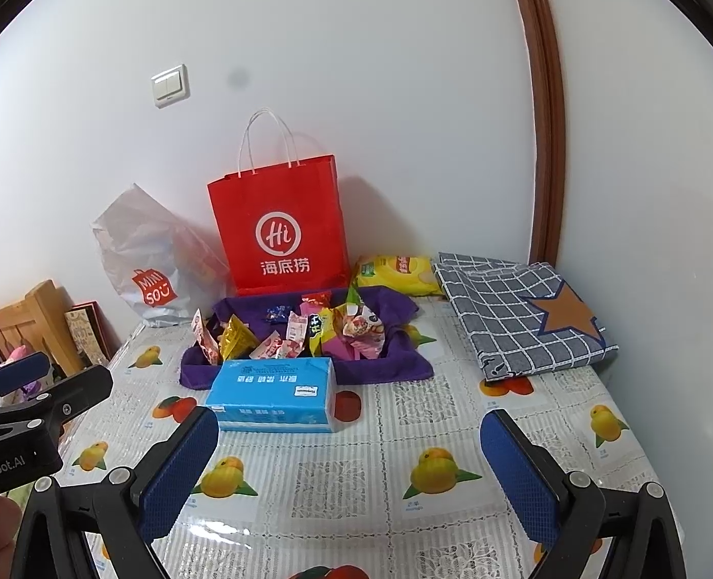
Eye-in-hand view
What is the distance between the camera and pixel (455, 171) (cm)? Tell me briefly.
From the viewpoint of this photo, pixel (455, 171) is 62 centimeters away.
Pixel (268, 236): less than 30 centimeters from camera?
No.
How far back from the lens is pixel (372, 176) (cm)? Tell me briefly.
The distance from the camera to pixel (372, 176) is 63 centimeters.
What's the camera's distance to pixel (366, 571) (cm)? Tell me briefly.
Relative to the camera, pixel (366, 571) sits at a depth of 20 centimeters.
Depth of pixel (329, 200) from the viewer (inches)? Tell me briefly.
The distance from the camera to pixel (329, 200) is 20 inches.
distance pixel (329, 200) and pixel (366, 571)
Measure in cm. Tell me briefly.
Between pixel (329, 200) and pixel (366, 571), the distance is 51 centimeters.
